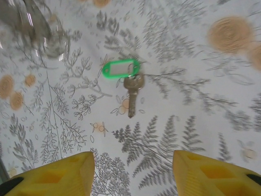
The left-right offset of the green-tagged key at (128, 79) with respect to the end effector is 0.4 centimeters left.
In the gripper frame, the vertical correction needed to align with the green-tagged key at (128, 79) is 1.1 centimeters up.
In the pointing direction, the distance still to close between the jaws and the green-tagged key at (128, 79) is 11.1 centimeters.
